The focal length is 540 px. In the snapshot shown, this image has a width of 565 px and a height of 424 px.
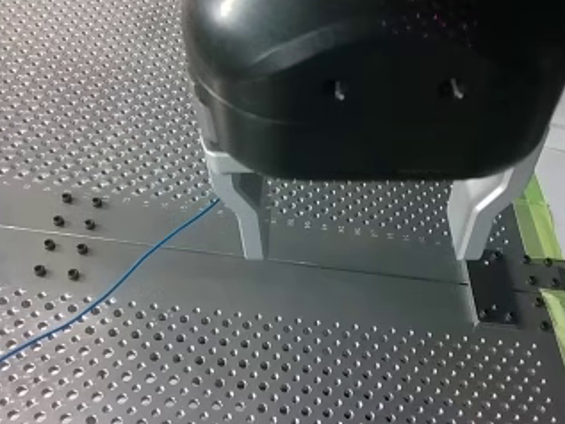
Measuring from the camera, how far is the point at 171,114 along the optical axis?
0.69m

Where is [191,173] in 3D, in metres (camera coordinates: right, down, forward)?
(-0.105, -0.044, 0.638)

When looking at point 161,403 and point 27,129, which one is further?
point 27,129

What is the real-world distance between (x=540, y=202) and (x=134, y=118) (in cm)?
53.6

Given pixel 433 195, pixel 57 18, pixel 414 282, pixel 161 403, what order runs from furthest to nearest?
pixel 57 18 → pixel 433 195 → pixel 414 282 → pixel 161 403

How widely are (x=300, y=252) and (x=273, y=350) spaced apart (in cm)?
12.1

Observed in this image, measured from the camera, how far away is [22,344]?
1.581 ft

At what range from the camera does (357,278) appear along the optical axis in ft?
1.92

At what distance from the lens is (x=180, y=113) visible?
0.70 metres

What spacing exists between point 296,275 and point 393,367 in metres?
0.14

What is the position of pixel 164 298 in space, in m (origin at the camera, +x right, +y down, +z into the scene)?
(-0.114, 0.084, 0.533)

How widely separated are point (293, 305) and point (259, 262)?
6.1cm

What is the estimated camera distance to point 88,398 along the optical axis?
463 millimetres

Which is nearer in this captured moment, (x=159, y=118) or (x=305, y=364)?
(x=305, y=364)

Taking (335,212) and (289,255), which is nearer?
(289,255)

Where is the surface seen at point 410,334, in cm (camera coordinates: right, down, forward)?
(13.3, 12.7, 55.2)

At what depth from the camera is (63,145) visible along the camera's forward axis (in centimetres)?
63.3

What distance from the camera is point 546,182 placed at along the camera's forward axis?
737mm

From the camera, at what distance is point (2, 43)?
72.0cm

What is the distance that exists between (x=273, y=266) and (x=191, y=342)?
0.12 m

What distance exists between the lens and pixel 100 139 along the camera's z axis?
25.49 inches

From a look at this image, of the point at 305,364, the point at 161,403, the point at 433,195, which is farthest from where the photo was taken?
the point at 433,195

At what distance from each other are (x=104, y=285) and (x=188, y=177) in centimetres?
16.3
